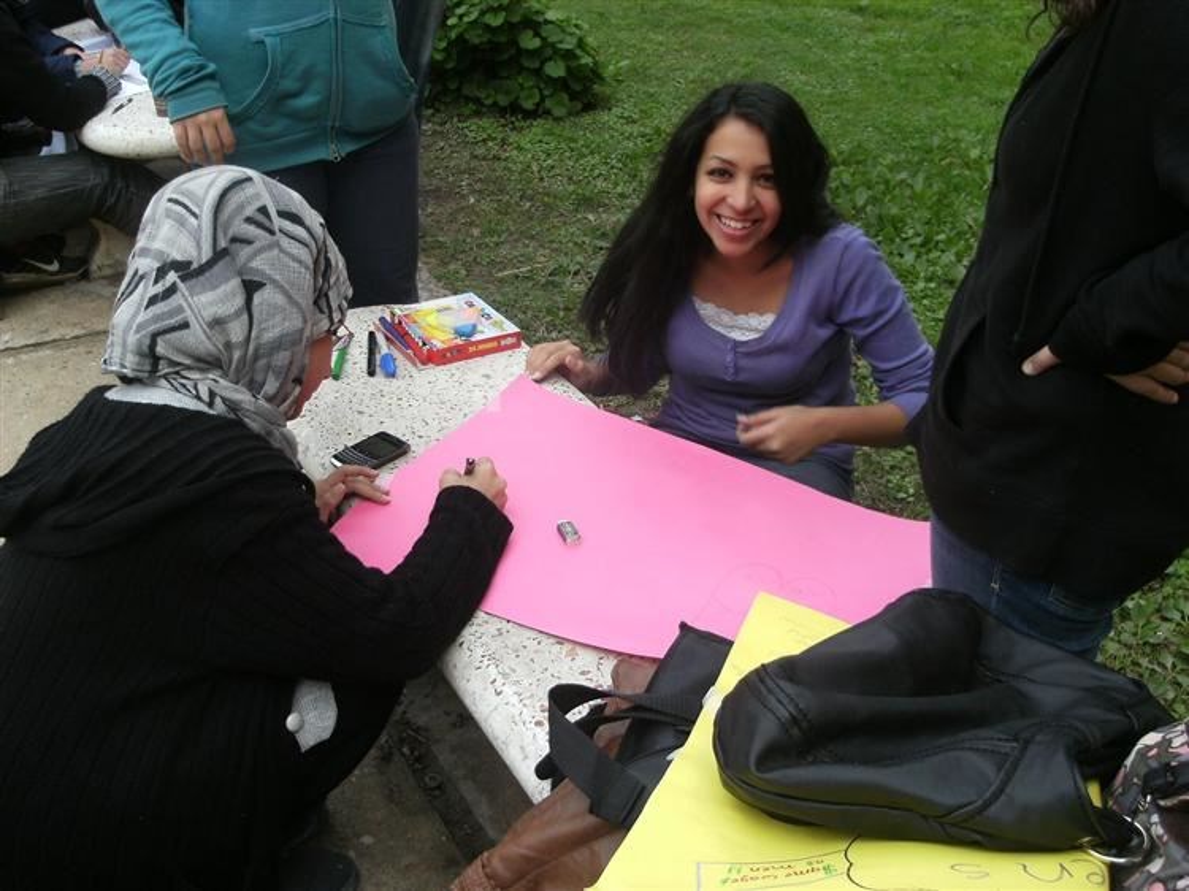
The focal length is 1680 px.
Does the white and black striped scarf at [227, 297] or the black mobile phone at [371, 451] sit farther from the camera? black mobile phone
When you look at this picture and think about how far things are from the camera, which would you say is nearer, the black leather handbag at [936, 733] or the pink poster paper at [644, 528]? black leather handbag
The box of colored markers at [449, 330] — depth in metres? 2.38
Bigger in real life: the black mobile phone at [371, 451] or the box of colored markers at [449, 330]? box of colored markers
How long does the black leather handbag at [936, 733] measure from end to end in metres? 0.37
